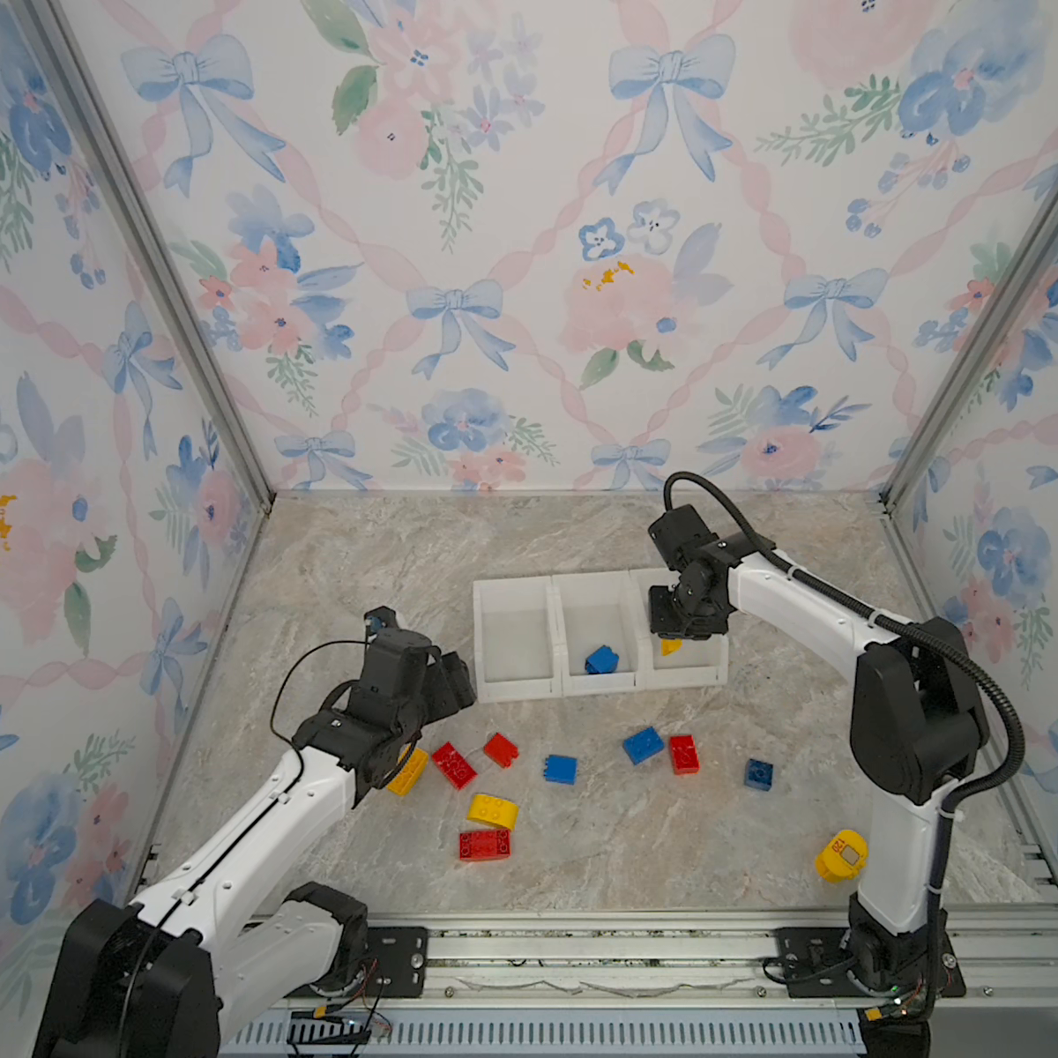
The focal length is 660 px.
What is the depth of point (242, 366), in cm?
104.9
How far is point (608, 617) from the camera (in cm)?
106.0
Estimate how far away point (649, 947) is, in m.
0.774
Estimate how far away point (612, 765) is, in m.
0.908
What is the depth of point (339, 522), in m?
1.196
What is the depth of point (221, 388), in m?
1.068
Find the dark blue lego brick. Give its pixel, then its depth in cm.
(759, 775), 88.2 cm
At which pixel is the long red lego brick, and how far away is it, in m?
(456, 767), 0.889 m
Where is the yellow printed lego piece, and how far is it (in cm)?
(842, 860), 80.1 cm
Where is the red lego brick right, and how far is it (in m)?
(682, 748), 0.911 m
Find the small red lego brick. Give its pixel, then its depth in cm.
(497, 747), 91.7 cm
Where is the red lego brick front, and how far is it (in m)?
(472, 844), 0.829 m
